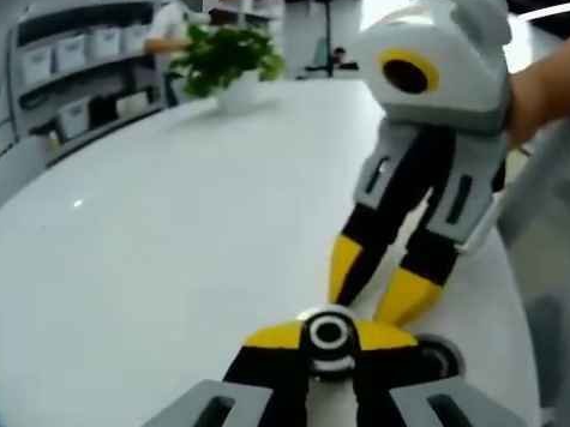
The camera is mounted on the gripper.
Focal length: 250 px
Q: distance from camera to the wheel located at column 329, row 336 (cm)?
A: 11.8 centimeters
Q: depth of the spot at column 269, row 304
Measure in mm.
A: 165 millimeters
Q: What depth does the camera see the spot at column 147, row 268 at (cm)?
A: 20.3 centimeters
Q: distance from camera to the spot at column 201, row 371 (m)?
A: 0.125 meters
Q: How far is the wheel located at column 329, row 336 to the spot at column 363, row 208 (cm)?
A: 7.8 centimeters
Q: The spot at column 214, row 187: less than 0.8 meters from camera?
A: Yes
